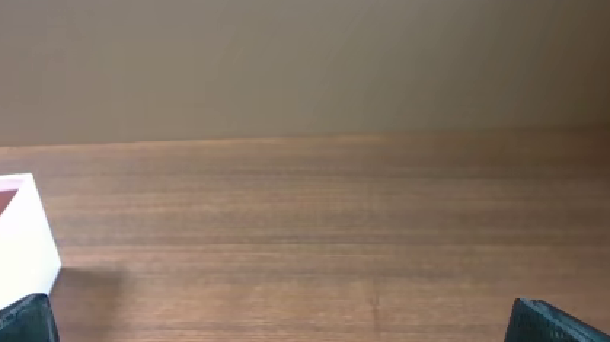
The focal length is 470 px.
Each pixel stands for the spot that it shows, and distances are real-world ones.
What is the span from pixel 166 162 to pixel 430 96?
0.350 metres

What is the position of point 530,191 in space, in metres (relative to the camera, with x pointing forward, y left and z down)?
(0.500, -0.236, 0.021)

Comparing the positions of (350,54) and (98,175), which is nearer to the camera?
(98,175)

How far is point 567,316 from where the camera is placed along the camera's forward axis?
83mm

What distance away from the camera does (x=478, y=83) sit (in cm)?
61.6

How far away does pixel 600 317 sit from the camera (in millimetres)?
346

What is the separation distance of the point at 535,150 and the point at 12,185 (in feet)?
1.841

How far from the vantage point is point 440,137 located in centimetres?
62.4

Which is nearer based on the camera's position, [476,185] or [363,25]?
[476,185]

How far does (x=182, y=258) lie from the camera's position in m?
0.416

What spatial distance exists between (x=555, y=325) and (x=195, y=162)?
528 millimetres

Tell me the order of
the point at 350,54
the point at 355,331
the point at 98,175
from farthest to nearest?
the point at 350,54 → the point at 98,175 → the point at 355,331

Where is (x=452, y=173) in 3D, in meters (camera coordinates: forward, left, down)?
(0.539, -0.166, 0.003)

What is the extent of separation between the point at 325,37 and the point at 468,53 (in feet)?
0.601

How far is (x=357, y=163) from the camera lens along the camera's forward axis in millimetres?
566

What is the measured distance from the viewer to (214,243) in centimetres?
43.2

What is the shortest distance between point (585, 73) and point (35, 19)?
69.9 centimetres

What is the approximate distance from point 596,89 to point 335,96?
1.136 feet

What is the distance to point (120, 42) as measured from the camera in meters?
0.574

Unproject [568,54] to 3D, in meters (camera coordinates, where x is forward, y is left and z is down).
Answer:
(0.600, -0.337, -0.149)

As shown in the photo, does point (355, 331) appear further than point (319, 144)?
No

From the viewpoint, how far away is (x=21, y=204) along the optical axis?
33.5 cm

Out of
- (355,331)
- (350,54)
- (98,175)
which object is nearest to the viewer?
(355,331)
